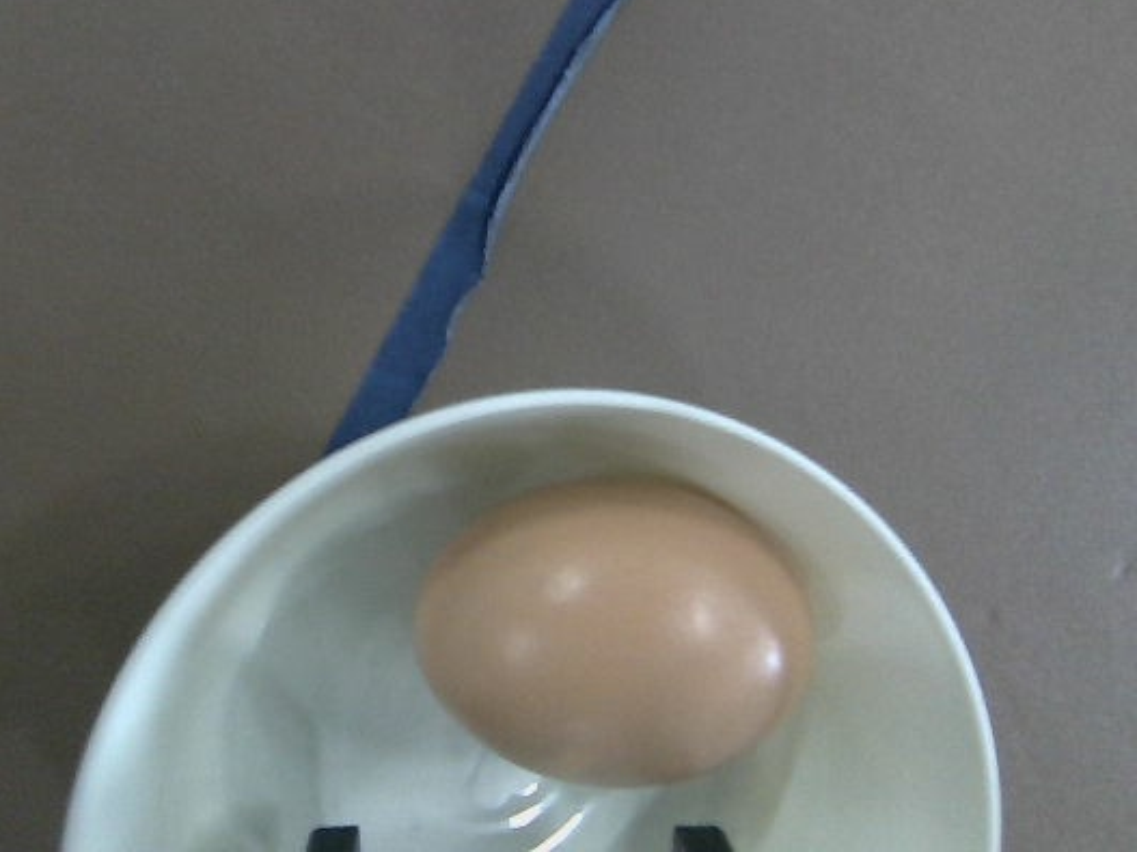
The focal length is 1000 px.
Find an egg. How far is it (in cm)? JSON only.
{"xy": [611, 626], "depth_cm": 13.8}
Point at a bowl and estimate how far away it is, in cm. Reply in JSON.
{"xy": [270, 712], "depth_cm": 15.7}
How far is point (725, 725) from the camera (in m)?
0.144
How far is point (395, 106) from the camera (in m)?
0.168
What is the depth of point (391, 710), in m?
0.162
